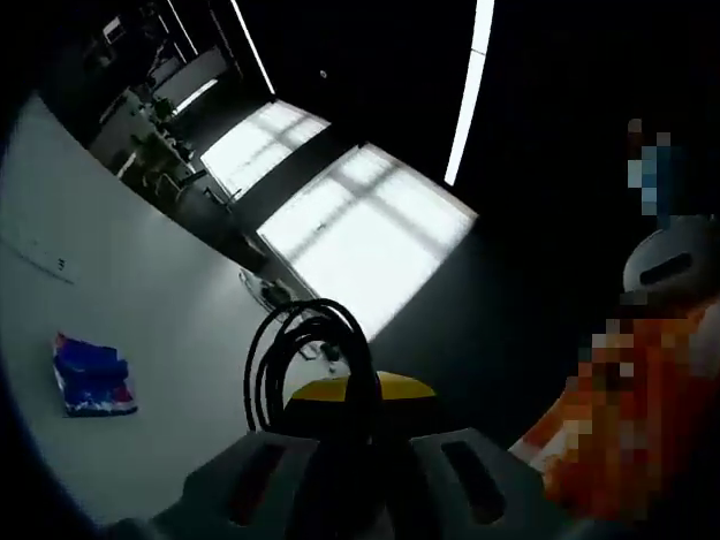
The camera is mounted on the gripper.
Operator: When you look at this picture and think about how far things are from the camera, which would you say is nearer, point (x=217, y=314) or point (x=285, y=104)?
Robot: Point (x=217, y=314) is closer to the camera.
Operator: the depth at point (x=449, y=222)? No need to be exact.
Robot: Maybe 2.4 m.
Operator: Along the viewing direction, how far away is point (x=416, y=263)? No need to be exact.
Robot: Roughly 2.3 m.
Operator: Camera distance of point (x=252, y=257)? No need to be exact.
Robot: Around 2.2 m.
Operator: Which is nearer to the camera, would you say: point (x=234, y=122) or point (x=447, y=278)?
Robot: Point (x=447, y=278), it seems.
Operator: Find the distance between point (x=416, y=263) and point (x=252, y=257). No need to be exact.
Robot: It comes to 1.6 m.
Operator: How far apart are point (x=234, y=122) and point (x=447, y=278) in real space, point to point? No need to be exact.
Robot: Roughly 4.4 m in a straight line.
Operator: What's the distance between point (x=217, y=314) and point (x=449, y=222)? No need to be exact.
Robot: Estimated: 2.3 m.
